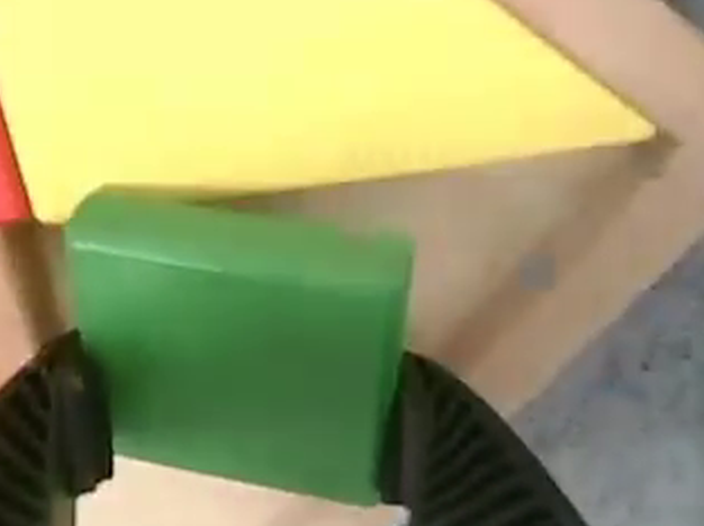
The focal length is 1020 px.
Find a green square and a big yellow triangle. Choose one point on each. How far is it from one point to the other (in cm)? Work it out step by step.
Green square: pixel (246, 331), depth ≈ 10.4 cm
Big yellow triangle: pixel (205, 21), depth ≈ 10.4 cm
Difference across the image ≈ 3.2 cm
Depth difference = 10.4 - 10.4 = 0.0 cm
Distance = sqrt(difference across the image^2 + depth difference^2) = sqrt(3.2^2 + 0.0^2) = 3.2 cm
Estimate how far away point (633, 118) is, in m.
0.11
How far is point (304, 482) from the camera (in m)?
0.11
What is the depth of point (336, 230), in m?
0.11
